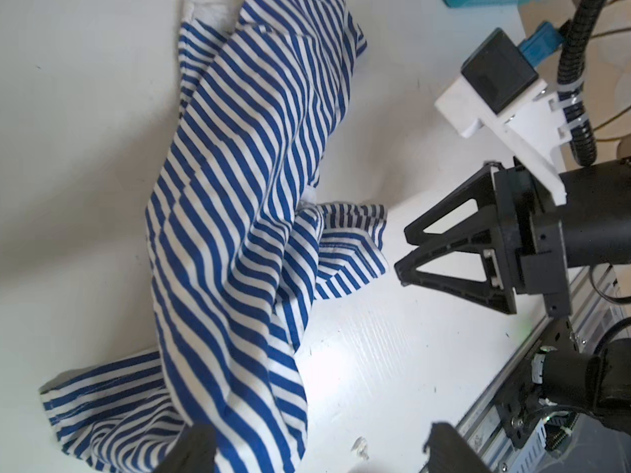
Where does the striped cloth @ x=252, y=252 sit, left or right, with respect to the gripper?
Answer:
left
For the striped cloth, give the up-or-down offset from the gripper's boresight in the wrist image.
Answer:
up 0.2 cm
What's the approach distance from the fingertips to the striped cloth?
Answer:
10.8 cm
